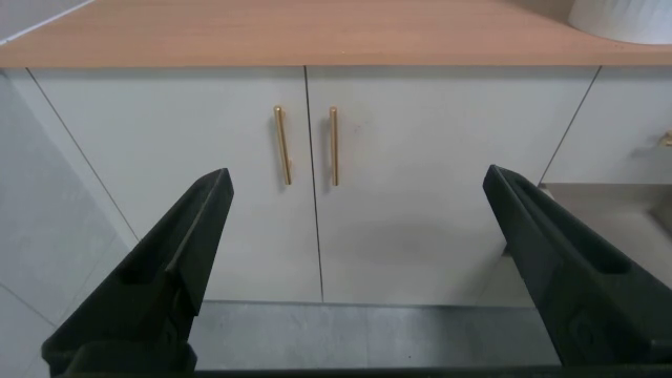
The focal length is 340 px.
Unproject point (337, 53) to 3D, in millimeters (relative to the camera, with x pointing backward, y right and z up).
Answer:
(-439, 6, 178)

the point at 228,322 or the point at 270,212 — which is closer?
the point at 270,212

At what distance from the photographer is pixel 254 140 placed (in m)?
0.547

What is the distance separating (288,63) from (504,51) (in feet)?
0.925

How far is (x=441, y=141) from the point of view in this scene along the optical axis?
1.783ft

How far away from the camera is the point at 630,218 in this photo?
0.772m

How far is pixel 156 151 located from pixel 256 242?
276 millimetres

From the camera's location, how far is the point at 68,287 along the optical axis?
605mm

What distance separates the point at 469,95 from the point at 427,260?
418 mm

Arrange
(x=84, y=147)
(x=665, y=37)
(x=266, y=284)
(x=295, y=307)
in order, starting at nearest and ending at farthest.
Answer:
(x=665, y=37)
(x=84, y=147)
(x=266, y=284)
(x=295, y=307)

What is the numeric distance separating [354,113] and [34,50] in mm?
450

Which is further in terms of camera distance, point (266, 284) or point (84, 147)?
point (266, 284)

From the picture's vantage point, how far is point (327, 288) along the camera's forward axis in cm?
87.6

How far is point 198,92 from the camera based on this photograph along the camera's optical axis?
0.489 m

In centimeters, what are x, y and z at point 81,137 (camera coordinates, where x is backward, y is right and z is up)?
(-54.6, -40.2, 8.8)

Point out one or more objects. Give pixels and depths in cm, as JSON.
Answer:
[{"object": "cupboard doors", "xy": [421, 200], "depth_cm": 63.8}]

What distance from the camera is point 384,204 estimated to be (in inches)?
25.54

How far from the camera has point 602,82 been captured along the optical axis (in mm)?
470
